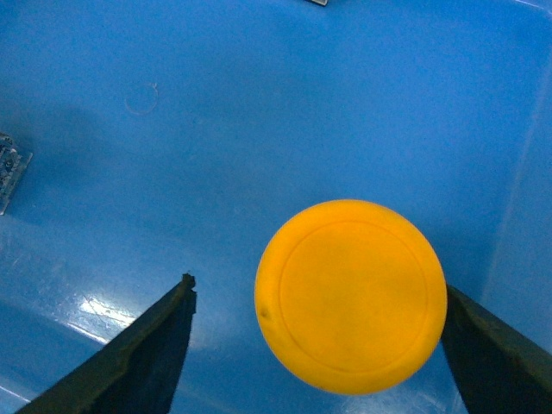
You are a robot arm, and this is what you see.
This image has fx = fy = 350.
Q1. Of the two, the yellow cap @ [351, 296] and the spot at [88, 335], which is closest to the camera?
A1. yellow cap @ [351, 296]

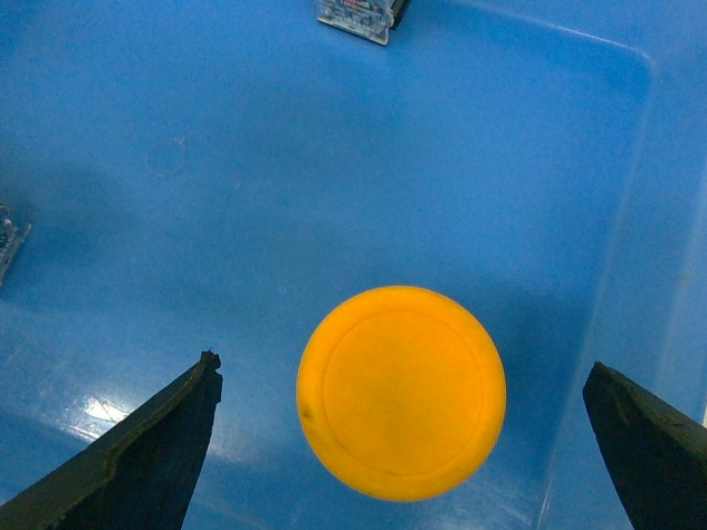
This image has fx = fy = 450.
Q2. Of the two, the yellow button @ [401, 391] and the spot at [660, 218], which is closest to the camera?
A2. yellow button @ [401, 391]

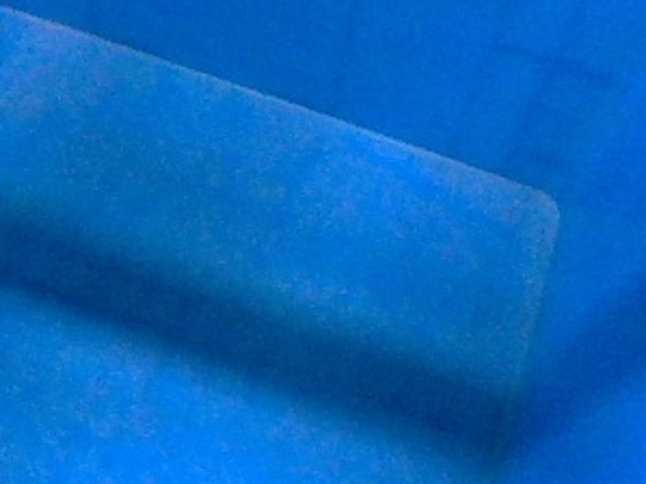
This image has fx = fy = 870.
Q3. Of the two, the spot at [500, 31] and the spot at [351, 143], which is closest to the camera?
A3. spot at [500, 31]

